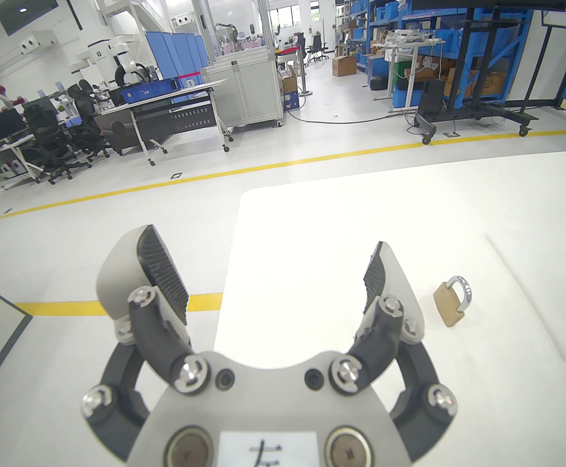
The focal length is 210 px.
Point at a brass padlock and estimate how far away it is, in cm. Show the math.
Location: (451, 308)
Opposite edges: (444, 282), (463, 316)
Size in the image = sqrt((463 - 444)^2 + (316 - 282)^2) = 39 px
Actual size ≈ 4.2 cm
Depth = focal length * actual size / size in the image = 210 * 4.2 / 39 = 22.6 cm
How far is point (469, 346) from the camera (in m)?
0.230
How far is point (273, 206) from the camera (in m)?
0.464
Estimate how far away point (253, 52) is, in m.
2.535
